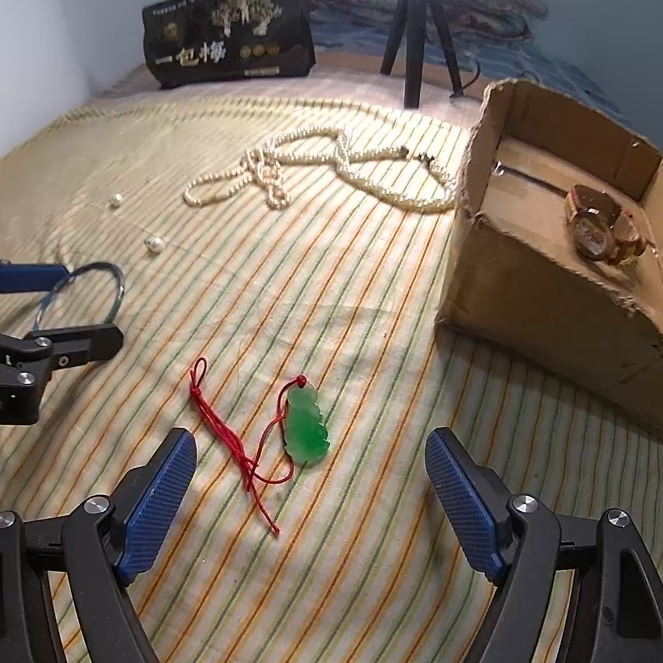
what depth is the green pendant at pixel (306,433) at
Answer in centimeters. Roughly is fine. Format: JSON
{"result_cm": 13}
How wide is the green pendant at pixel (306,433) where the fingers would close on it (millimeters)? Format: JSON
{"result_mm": 15}
